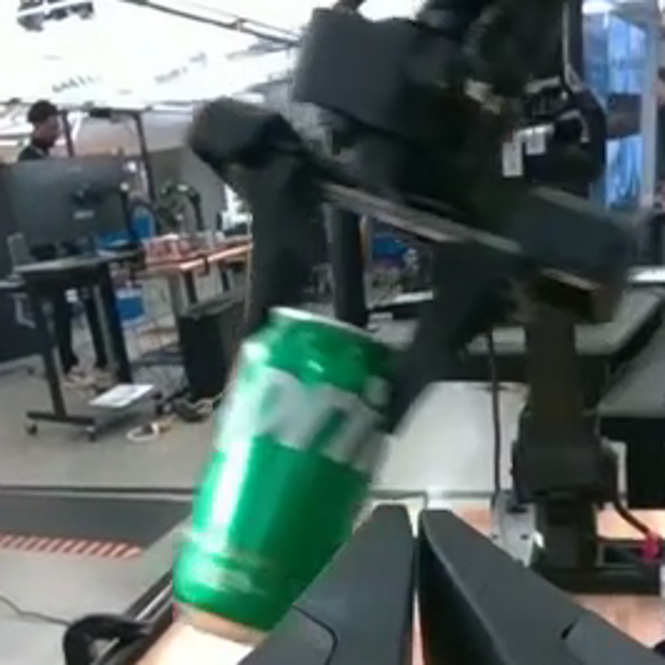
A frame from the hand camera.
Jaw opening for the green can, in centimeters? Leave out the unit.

6.0

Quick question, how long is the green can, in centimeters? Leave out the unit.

11.5

